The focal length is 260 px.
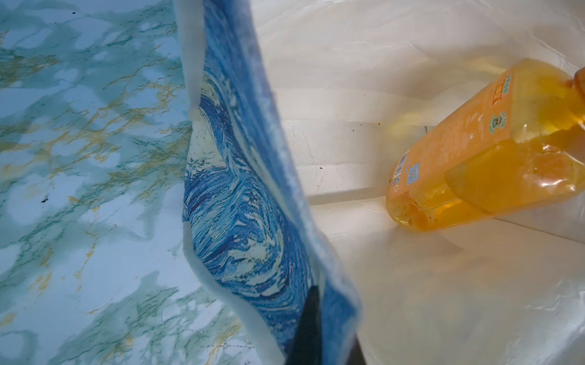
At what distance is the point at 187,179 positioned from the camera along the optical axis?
29.6cm

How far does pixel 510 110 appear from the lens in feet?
0.467

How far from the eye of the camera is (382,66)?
0.231m

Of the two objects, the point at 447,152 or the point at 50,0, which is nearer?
the point at 447,152

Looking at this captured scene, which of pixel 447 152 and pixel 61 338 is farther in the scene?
pixel 61 338

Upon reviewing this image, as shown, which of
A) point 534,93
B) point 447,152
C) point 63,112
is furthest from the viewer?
point 63,112

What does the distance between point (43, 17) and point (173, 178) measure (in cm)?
21.6

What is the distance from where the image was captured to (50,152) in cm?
28.4

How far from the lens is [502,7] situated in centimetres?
13.7

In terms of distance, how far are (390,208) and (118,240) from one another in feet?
0.940

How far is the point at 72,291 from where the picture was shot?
0.274 meters

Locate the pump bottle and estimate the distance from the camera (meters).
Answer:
(500,151), 0.156 meters

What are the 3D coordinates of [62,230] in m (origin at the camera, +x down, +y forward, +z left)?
(0.040, 0.278, 0.215)

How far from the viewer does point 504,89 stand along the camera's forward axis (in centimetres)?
14.6

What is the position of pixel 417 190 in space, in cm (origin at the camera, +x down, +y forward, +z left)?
(0.6, 23.5, -11.7)

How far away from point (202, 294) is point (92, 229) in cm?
12.2

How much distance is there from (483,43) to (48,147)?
40.2 cm

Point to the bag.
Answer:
(240, 174)

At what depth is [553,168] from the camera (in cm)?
14.7
